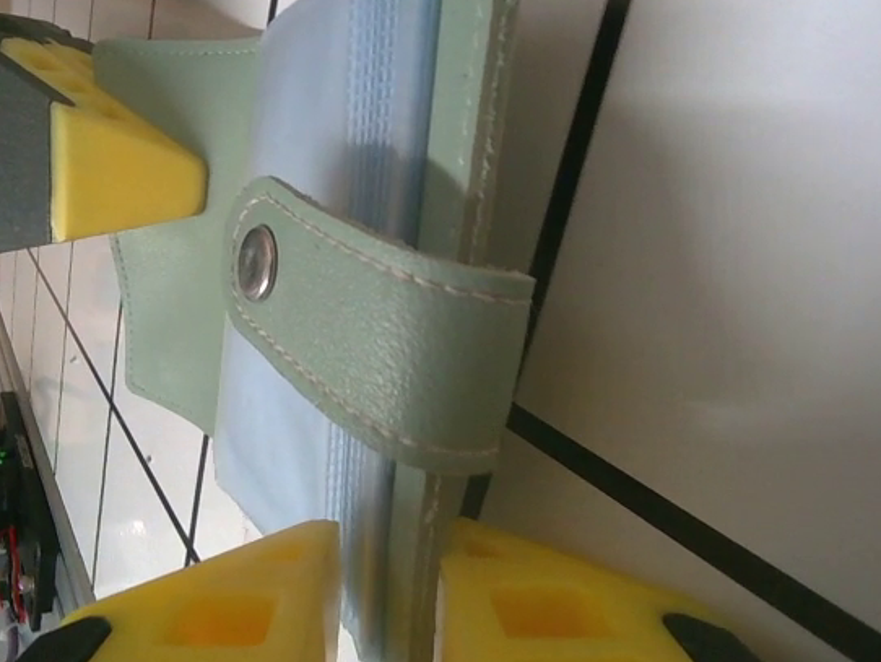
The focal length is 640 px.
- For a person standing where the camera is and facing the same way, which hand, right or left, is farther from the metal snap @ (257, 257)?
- Right
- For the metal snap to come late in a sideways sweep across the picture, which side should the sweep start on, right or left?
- Right
